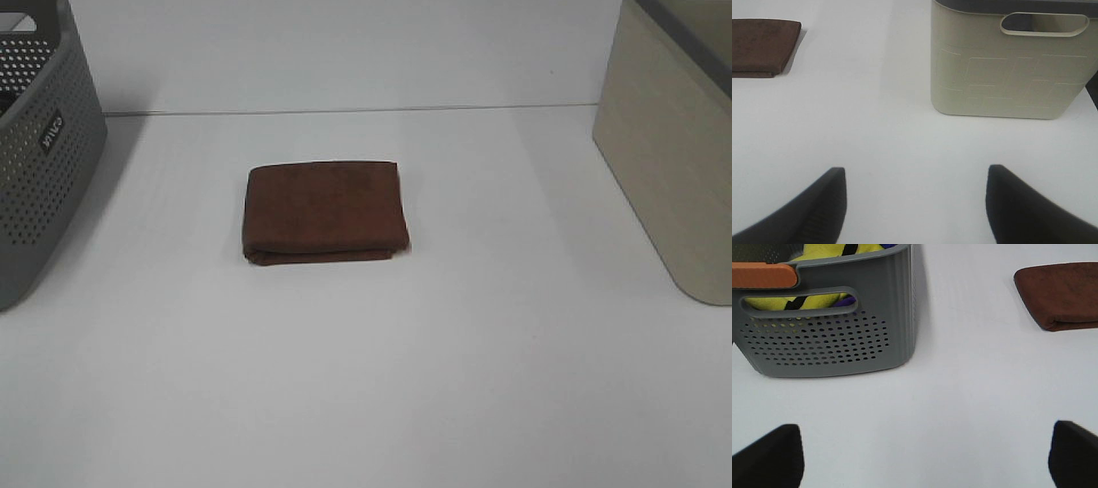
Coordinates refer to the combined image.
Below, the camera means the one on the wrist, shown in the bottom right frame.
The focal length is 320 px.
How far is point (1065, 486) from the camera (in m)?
0.111
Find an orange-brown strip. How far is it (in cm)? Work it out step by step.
Location: (758, 274)
Opposite edges: (758, 262), (758, 288)
Size in the image = 288 - 262 = 26 px
Real size ≈ 2.3 cm
Depth = focal length × real size / size in the image = 320 × 2.3 / 26 = 28.3 cm
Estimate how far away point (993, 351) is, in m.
0.457
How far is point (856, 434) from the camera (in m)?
0.381
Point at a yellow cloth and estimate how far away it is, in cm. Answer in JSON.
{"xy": [830, 251], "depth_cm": 50.0}
